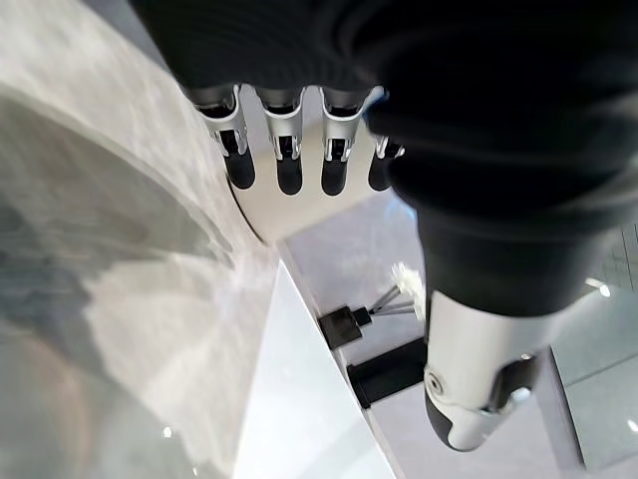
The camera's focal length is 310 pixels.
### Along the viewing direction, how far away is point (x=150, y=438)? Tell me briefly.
Point (x=150, y=438) is at a depth of 15.2 cm.

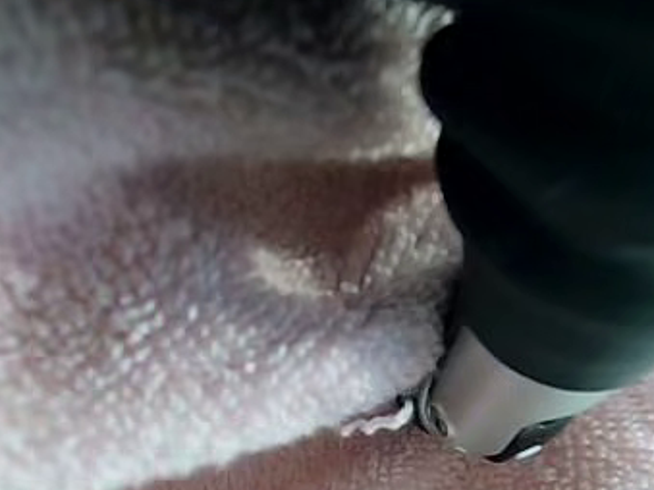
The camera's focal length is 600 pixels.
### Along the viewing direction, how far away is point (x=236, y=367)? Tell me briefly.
Point (x=236, y=367) is at a depth of 9.4 cm.

